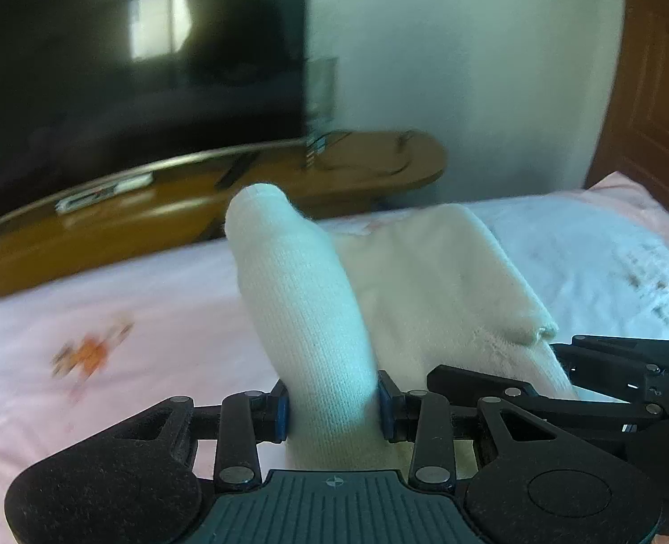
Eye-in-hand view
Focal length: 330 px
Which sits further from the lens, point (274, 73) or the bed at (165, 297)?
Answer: I think point (274, 73).
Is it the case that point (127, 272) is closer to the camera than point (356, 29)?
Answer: Yes.
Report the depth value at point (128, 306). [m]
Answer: It's 0.331 metres away.
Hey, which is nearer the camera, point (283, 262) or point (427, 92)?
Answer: Point (283, 262) is closest.
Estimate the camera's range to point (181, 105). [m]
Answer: Depth: 0.633 metres.
